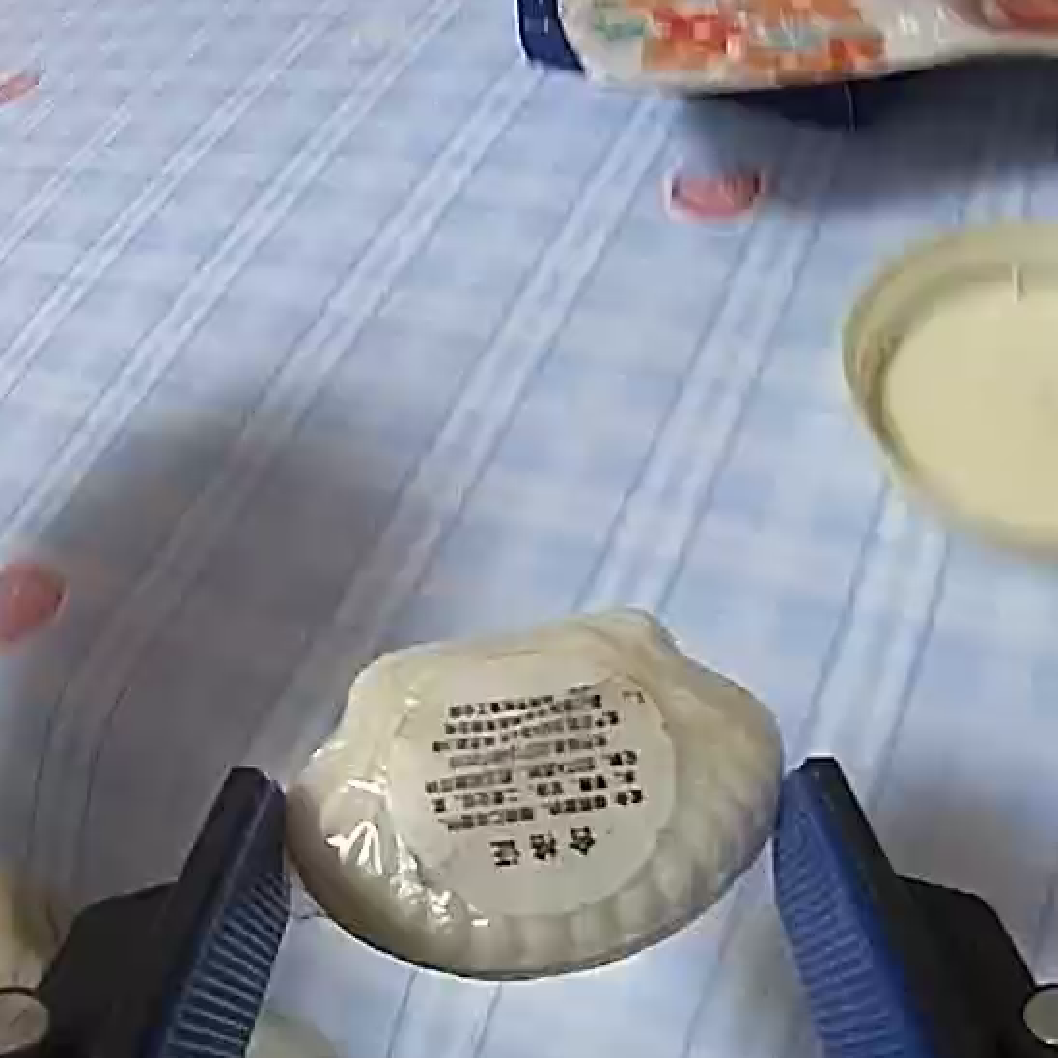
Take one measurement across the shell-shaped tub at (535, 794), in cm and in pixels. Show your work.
Actual size ≈ 3.7 cm
Edges: (505, 633), (569, 974)
Size in pixels = √((569 - 505)² + (974 - 633)²) = 347 px
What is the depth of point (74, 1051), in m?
0.073
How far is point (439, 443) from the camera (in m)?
0.272
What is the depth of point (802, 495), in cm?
24.1
